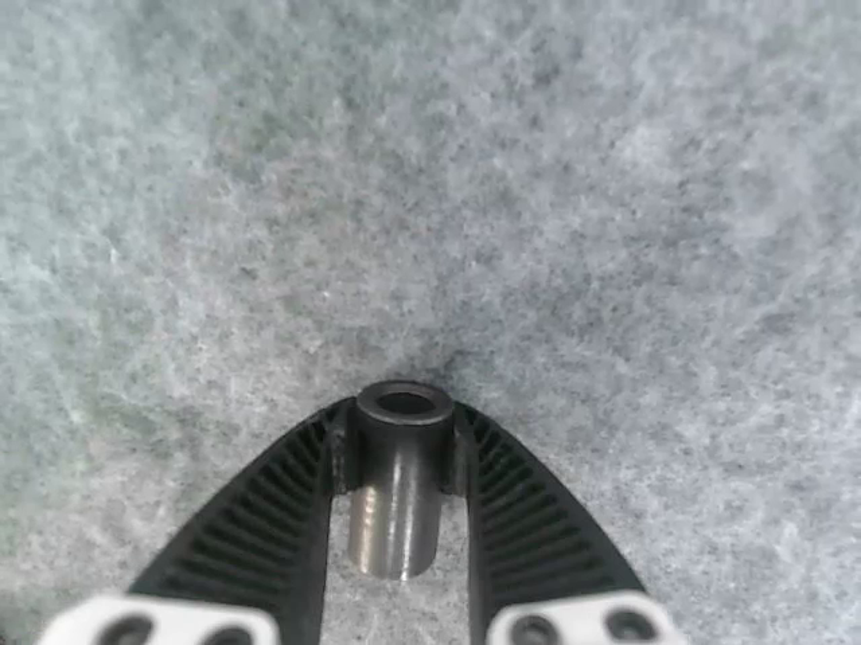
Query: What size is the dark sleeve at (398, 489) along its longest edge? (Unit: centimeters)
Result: I'd put the dark sleeve at (398, 489) at 3.8 centimeters.
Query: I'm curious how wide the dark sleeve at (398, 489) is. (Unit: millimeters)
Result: 16 millimeters wide.
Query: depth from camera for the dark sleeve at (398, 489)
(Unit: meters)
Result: The camera is 0.112 meters from the dark sleeve at (398, 489).
